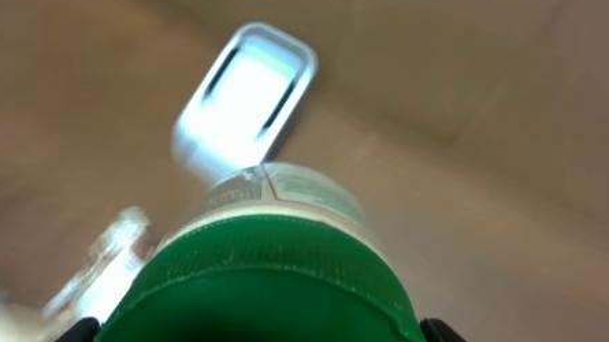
If I'm looking through this camera, how far away is point (x=301, y=121)? Use m.

0.499

Of point (x=370, y=329) and point (x=361, y=201), is the latter farther from the camera?

Yes.

Give me the depth of point (x=281, y=71). Use m.

0.414

Quick one: depth of point (x=522, y=201)? Use m.

0.478

Work out how far point (x=275, y=149) is from the camera's viewpoint. Use m.

0.463

What distance is point (x=48, y=48) from the camera at? Use m.

0.501

What's the length of the vector from point (x=370, y=329) to point (x=275, y=149)? Use m.

0.400

